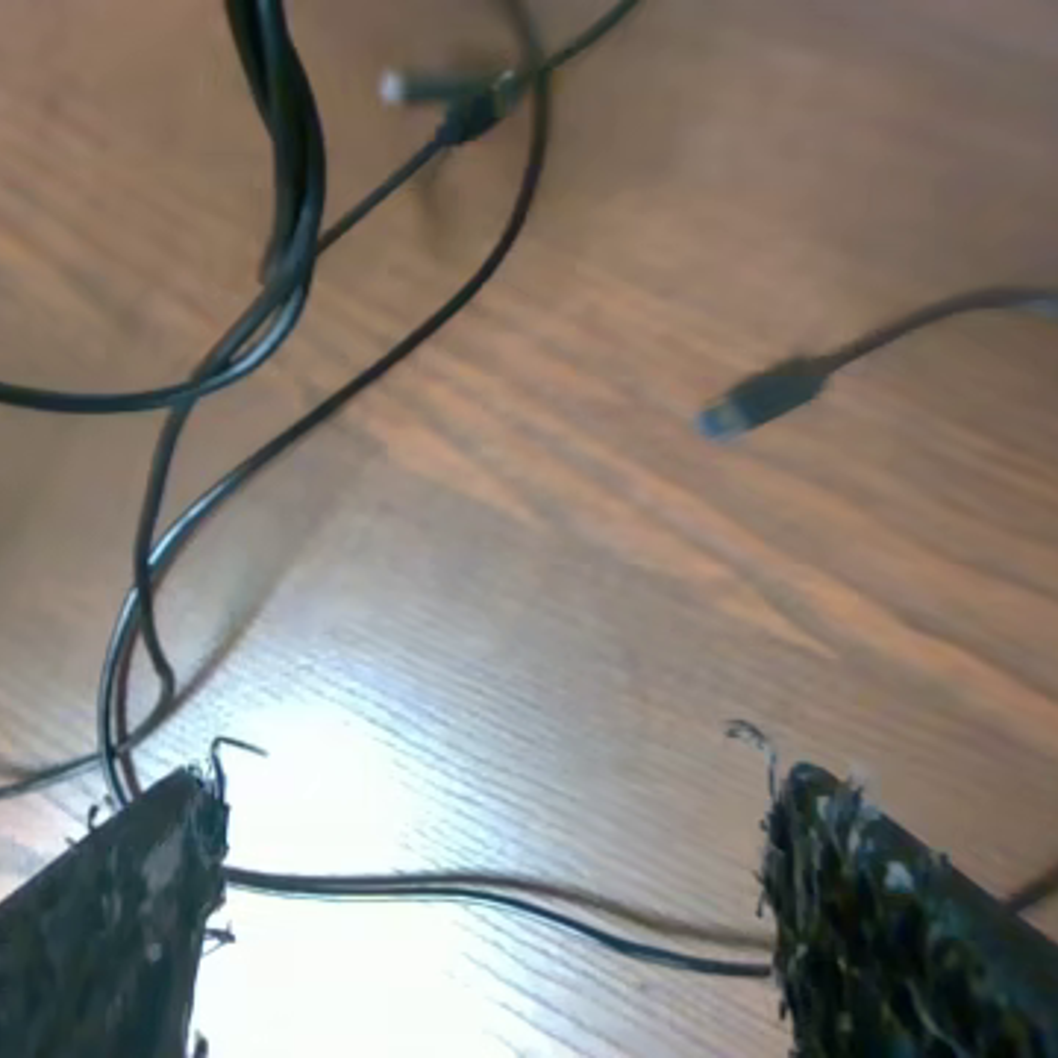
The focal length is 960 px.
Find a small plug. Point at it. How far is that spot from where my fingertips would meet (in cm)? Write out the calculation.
Where the fingertips would meet: pixel (470, 873), depth: about 9.5 cm
Small plug: pixel (780, 386), depth: about 32.5 cm
Ahead = object depth - fingertip depth = 32.5 - 9.5 = 23.0 cm
Right of the fingertips: about 10.5 cm
Down from the fingertips: about -8.2 cm
Straight-line distance = sqrt(ahead^2 + right^2 + down^2) = sqrt(23.0^2 + 10.5^2 + (-8.2)^2) = 26.6 cm
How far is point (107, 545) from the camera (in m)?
0.363
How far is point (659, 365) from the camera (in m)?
0.333
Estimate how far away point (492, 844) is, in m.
0.335
